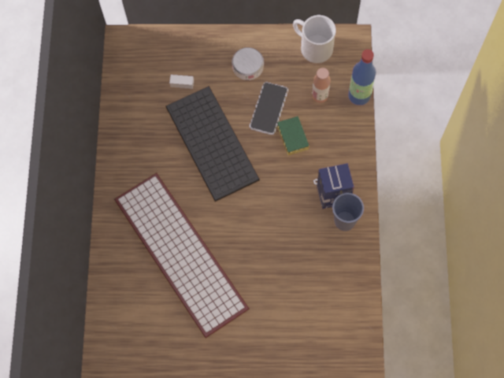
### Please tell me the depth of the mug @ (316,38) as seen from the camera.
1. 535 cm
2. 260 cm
2

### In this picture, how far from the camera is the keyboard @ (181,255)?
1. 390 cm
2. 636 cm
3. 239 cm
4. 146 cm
3

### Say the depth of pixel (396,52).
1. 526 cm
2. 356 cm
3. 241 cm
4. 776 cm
2

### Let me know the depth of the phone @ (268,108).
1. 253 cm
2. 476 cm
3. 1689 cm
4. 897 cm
1

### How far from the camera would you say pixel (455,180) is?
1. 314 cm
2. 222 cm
1

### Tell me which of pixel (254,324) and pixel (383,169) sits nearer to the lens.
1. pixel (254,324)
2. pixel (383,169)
1

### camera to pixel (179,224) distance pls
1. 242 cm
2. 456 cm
1

